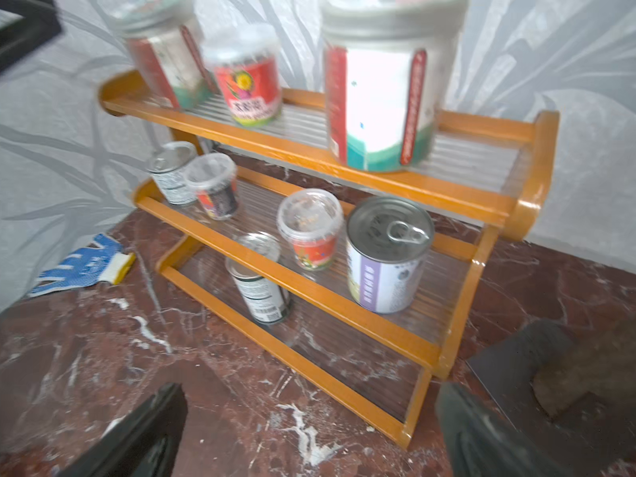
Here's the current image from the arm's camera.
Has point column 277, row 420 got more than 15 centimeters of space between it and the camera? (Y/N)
Y
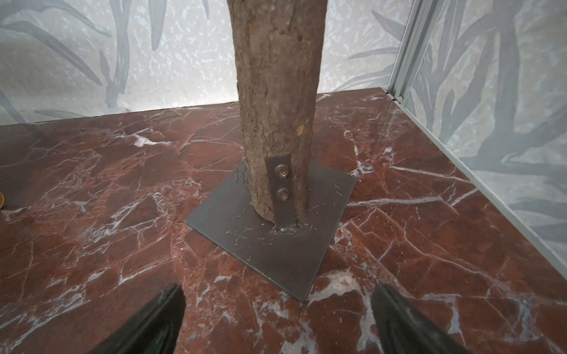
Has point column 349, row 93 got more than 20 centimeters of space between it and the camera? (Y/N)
Y
